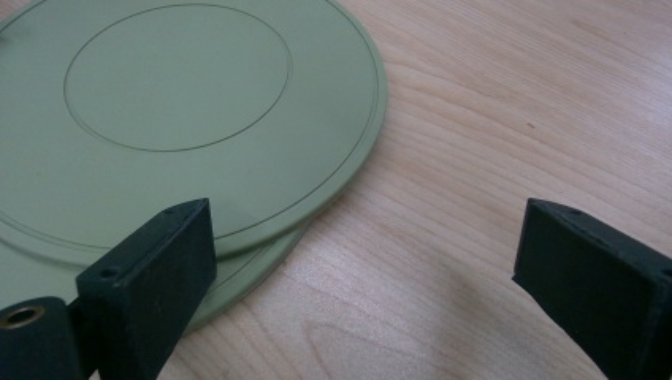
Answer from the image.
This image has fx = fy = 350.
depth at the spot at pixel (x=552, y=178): 14.0 centimetres
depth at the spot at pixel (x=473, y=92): 16.2 centimetres
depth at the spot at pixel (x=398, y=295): 11.1 centimetres
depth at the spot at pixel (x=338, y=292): 11.0 centimetres
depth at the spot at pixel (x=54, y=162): 11.4 centimetres
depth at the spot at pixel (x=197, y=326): 9.9 centimetres
